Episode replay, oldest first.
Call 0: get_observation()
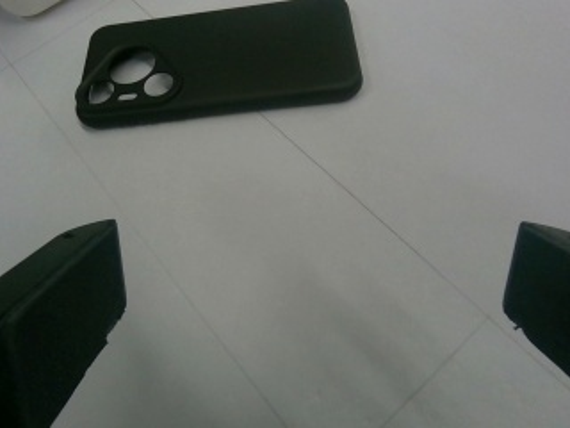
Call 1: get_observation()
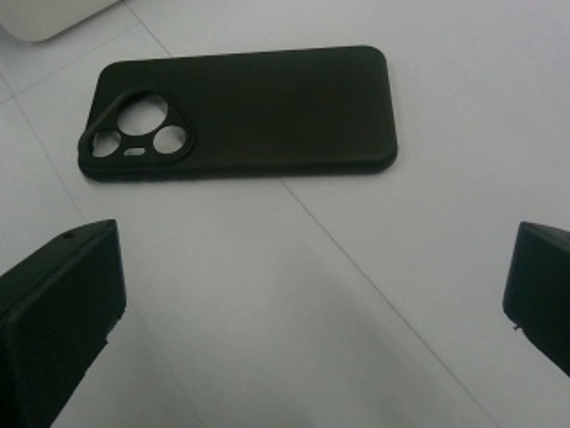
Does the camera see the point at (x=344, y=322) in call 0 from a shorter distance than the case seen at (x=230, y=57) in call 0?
Yes
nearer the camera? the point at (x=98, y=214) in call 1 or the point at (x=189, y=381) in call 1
The point at (x=189, y=381) in call 1
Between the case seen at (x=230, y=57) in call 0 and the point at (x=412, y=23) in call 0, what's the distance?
Roughly 11.3 centimeters
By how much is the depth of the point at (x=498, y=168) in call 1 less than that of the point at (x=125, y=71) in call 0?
4.1 centimeters
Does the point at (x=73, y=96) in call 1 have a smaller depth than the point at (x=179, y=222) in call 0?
No
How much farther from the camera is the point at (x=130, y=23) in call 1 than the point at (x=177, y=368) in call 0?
8.3 centimeters
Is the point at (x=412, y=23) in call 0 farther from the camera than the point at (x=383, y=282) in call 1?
Yes
